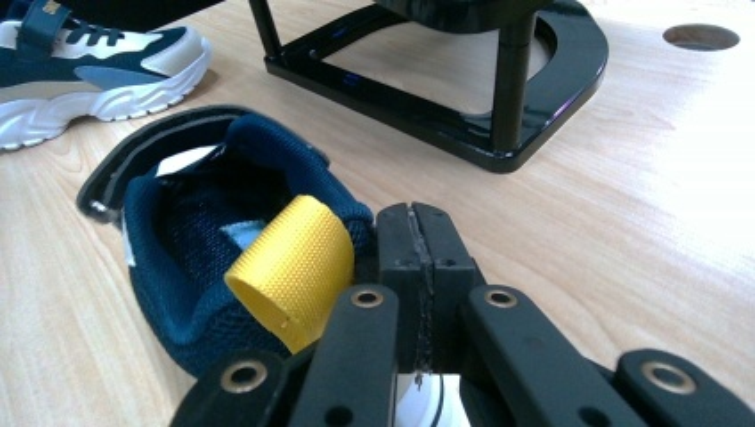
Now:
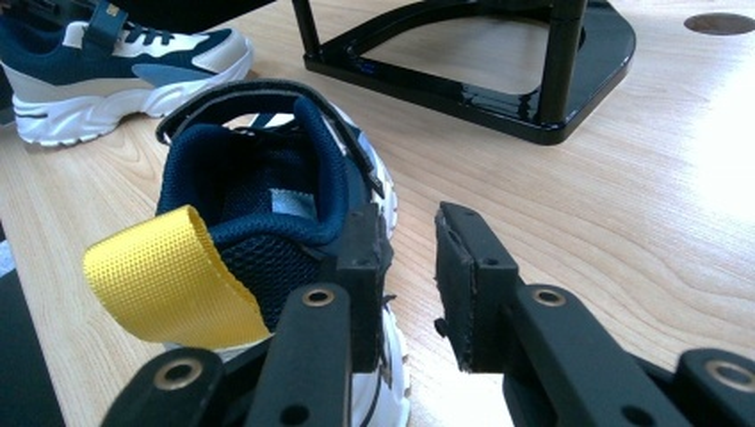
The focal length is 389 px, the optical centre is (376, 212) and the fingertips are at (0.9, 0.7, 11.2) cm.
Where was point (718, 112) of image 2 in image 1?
[681, 142]
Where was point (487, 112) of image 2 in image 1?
[442, 134]
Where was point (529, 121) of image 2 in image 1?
[483, 148]
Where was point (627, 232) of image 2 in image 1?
[566, 283]
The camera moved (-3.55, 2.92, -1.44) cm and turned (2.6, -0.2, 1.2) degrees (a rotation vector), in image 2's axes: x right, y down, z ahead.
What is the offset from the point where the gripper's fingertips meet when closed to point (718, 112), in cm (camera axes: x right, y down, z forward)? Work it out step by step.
In image 1: (681, 142)
Lens distortion: small
Without the rotation = (681, 142) rotated by (-2.6, 0.2, -1.2) degrees = (680, 154)
Shift in y = 154 - 112 = 42 px
Pixels from centre = 154 - 212 = -58 px
Depth = (focal length * move down - pixels from centre * move ahead) / shift = (389 * 2.92 - (-58) * (-1.44)) / 42 = (1135.88 - 83.52) / 42 = 1052.36 / 42 = 25.1 cm
Right of the camera ~ 22.3 cm
Down from the camera ~ -6.6 cm
Offset = (right, down, depth) - fingertips = (22.3, -6.6, 25.1) - (0.9, 0.7, 11.2) = (21.4, -7.3, 13.9) cm
Would closing now pinch that exact spot? no
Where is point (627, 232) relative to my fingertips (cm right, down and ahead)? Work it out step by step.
In image 1: (566, 283)
Lens distortion: small
Without the rotation = (566, 283) rotated by (-2.6, 0.2, -1.2) degrees = (571, 297)
Shift in y = 297 - 232 = 65 px
Pixels from centre = 297 - 212 = 85 px
Depth = (focal length * move down - pixels from centre * move ahead) / shift = (389 * 2.92 - 85 * (-1.44)) / 65 = (1135.88 - (-122.4)) / 65 = 1258.28 / 65 = 19.4 cm
Right of the camera ~ 12.7 cm
Down from the camera ~ 1.0 cm
Offset = (right, down, depth) - fingertips = (12.7, 1.0, 19.4) - (0.9, 0.7, 11.2) = (11.8, 0.3, 8.2) cm
Would closing now pinch that exact spot? no
